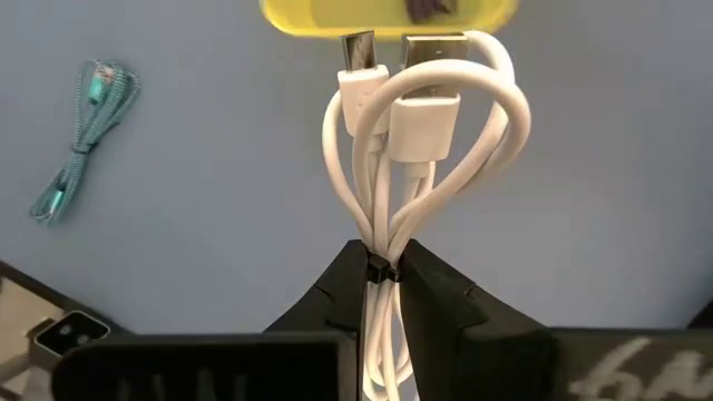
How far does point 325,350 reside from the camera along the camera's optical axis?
34 mm

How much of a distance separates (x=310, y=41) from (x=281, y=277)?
0.19 m

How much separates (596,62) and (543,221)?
10.7 cm

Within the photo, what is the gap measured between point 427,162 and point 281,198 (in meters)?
0.21

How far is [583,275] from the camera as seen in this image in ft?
0.85

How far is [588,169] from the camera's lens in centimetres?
24.0

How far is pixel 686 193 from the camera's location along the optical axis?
0.23m

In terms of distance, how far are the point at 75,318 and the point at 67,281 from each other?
38 mm

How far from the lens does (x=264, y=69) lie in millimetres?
261

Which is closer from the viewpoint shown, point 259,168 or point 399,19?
point 399,19

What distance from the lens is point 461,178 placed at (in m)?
0.09

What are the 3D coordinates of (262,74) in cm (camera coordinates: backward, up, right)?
(-26.3, 9.1, -6.7)

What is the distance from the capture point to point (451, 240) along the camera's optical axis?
27.2 centimetres

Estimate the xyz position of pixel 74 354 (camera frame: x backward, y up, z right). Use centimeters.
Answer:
(-3.4, -1.5, -2.7)

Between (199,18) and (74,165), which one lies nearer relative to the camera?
(199,18)

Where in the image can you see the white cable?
(414, 123)

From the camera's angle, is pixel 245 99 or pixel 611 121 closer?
pixel 611 121

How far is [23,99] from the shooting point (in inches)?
12.06
